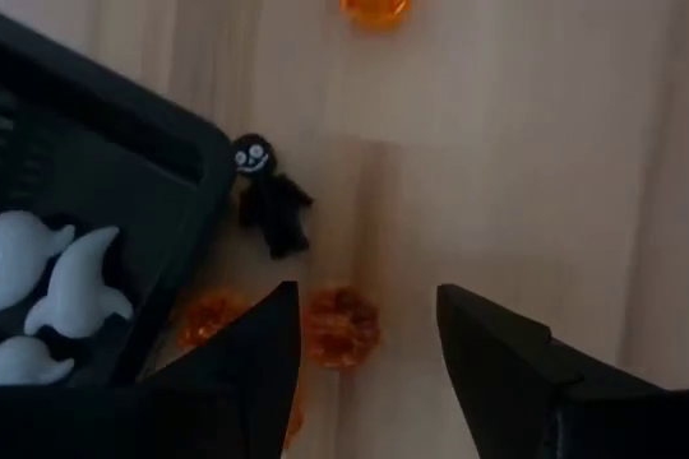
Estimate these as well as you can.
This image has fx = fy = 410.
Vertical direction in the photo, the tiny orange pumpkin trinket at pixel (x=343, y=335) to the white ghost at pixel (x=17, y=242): up.
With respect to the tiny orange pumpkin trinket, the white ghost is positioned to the left in the frame.
